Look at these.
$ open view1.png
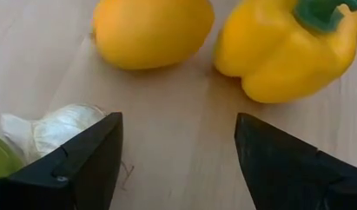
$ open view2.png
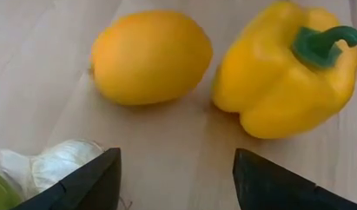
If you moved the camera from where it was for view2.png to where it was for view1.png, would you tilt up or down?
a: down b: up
a
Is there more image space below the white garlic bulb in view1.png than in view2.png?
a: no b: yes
b
